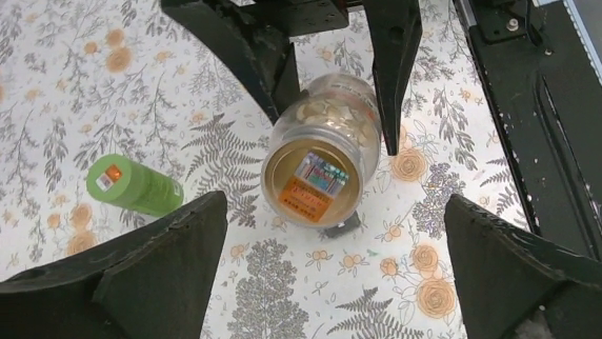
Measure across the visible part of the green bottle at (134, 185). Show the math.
Actual size: about 4.9 cm
Edges: (127, 209), (142, 164)
Size in pixels = sqrt((142 - 127)^2 + (209 - 164)^2) = 47 px
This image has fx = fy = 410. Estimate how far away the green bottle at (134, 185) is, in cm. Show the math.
Distance = focal length * actual size / size in pixels = 410 * 4.9 / 47 = 42.7 cm
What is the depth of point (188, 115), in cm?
53.9
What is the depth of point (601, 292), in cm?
6.3
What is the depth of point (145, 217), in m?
0.503
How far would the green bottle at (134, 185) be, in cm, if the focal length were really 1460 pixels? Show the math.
Distance = focal length * actual size / size in pixels = 1460 * 4.9 / 47 = 152.2 cm
